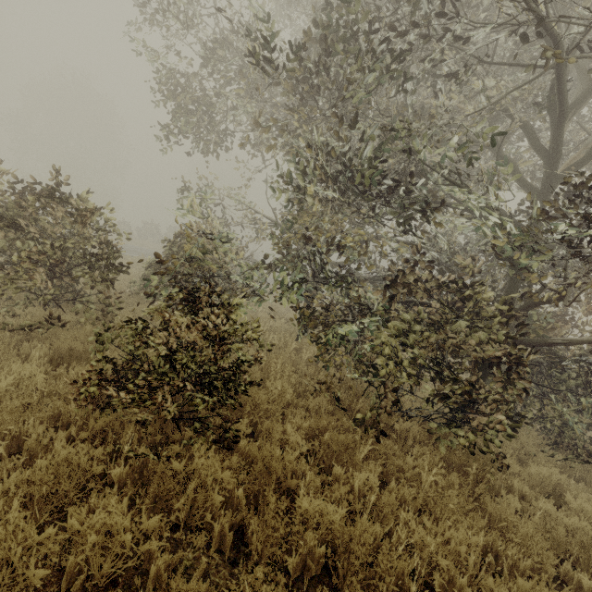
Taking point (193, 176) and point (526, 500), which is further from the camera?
point (193, 176)

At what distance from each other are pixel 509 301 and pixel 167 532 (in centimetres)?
597

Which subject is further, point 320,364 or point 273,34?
point 320,364

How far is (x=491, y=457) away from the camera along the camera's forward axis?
5180 mm

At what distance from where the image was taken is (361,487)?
401 cm

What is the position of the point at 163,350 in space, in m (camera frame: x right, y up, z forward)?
(-1.48, -0.60, 3.29)

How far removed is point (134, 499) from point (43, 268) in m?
4.76

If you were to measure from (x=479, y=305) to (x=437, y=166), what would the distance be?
9.30 ft

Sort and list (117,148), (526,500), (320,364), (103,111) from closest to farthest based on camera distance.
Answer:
(526,500)
(320,364)
(103,111)
(117,148)

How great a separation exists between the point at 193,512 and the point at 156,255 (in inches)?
129

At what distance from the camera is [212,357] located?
10.5 ft

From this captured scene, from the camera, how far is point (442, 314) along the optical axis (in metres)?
4.88

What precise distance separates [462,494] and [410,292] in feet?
10.1

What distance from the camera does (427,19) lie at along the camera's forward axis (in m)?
4.13

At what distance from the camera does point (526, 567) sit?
3479mm

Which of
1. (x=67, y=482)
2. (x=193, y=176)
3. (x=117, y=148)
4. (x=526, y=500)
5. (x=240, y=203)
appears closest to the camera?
(x=67, y=482)

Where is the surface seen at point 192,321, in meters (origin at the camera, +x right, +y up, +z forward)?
(-1.15, -0.28, 3.29)

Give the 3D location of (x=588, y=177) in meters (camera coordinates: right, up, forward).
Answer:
(3.01, 1.22, 3.05)

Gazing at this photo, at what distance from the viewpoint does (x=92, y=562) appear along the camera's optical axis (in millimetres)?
2357

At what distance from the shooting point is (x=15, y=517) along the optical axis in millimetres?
2291

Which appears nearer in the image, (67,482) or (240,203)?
(67,482)
